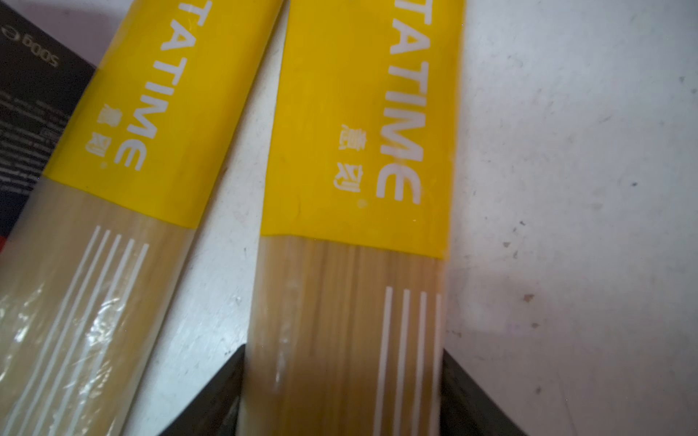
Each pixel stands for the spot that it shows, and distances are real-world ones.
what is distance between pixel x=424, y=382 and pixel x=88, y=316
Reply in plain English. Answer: Pixel x=424, y=382 and pixel x=88, y=316 are 12.9 centimetres apart.
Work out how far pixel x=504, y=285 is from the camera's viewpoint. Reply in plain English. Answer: From the lens, pixel x=504, y=285 is about 9.8 centimetres away.
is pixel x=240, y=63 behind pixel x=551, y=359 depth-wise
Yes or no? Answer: yes
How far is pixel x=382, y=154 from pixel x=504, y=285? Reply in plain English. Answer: Measured in 3D, the distance from pixel x=382, y=154 to pixel x=504, y=285 is 7.0 centimetres.
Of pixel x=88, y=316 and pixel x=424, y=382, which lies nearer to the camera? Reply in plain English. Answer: In the depth comparison of pixel x=88, y=316 and pixel x=424, y=382, the closer one is pixel x=424, y=382.
